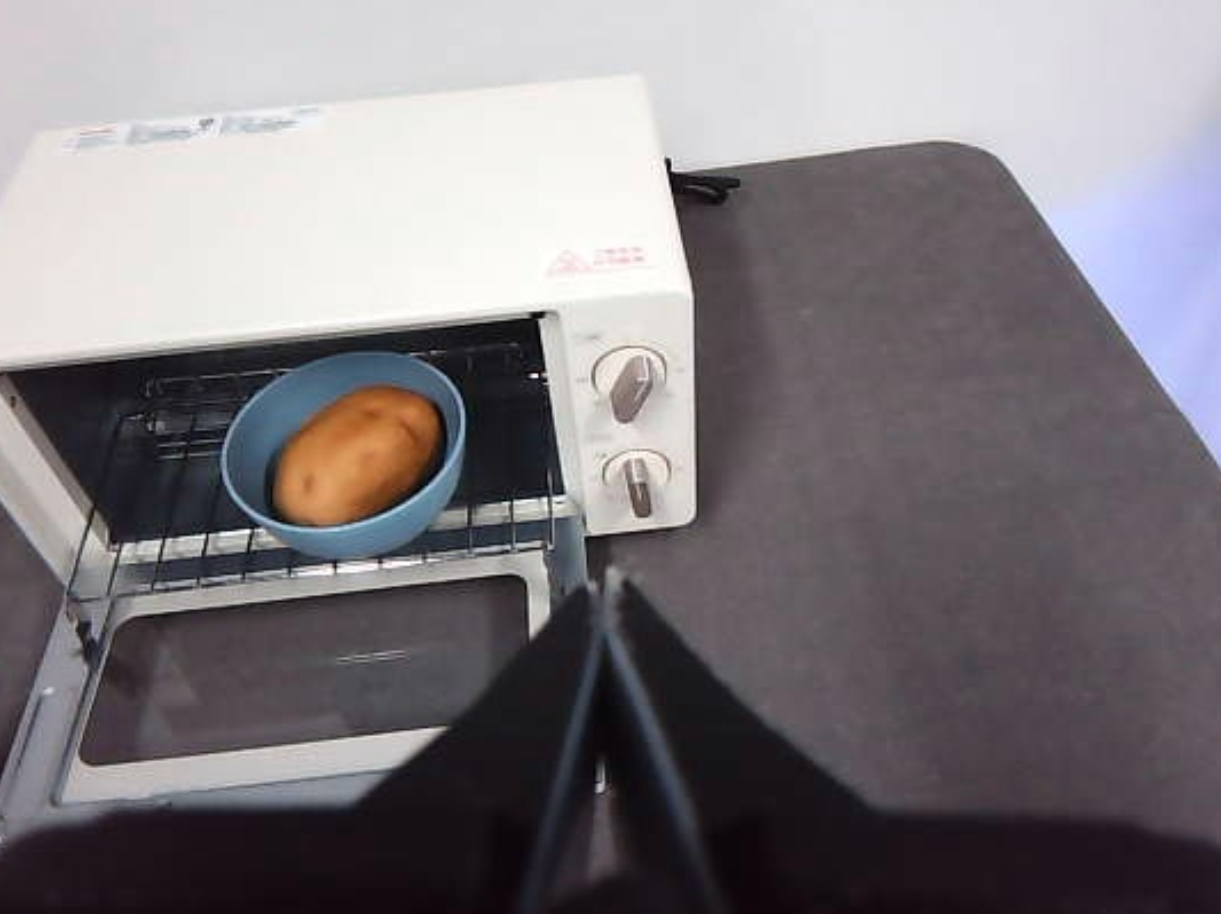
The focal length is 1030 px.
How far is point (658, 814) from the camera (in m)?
0.089
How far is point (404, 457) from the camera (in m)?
0.510
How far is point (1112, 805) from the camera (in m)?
0.500
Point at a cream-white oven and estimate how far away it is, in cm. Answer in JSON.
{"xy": [340, 207], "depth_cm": 53.1}
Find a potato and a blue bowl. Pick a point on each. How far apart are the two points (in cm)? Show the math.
Potato: at (353, 454), depth ~ 49.7 cm
Blue bowl: at (262, 495), depth ~ 51.6 cm
Difference across the image ~ 5.4 cm
Depth difference = 51.6 - 49.7 = 1.9 cm
Distance = sqrt(difference across the image**2 + depth difference**2) = sqrt(5.4**2 + 1.9**2) = 5.7 cm
